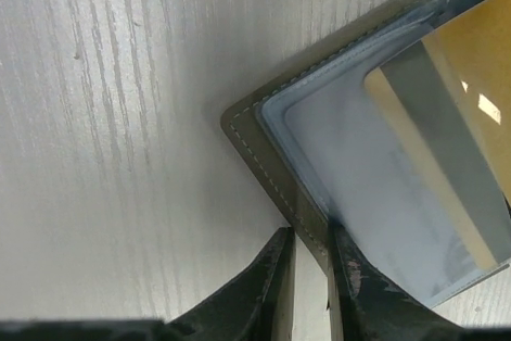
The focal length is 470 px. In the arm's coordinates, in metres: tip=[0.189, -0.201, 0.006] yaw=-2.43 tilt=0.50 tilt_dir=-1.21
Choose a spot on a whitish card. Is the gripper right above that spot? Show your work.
Whitish card: at (359, 168)
Spot straight below the gripper: (310, 232)
Offset right in the picture ≈ 0.015 m
Offset up in the picture ≈ 0.022 m
Picture right, in the arm's axes = (cos(yaw), sin(yaw)) = (cos(-2.43), sin(-2.43)) = (-0.757, -0.653)
Picture up, in the arm's axes = (-sin(yaw), cos(yaw)) = (0.653, -0.757)
Move = offset right · picture right + offset up · picture up = 0.015 · (-0.757, -0.653) + 0.022 · (0.653, -0.757) = (0.003, -0.026) m
Goal = tip + move = (0.189, -0.201) + (0.003, -0.026) = (0.192, -0.227) m
Length of the move = √(0.003² + (-0.026)²) = 0.026 m
Lined up (within 0.02 m)? 0.026 ≥ 0.02, so no
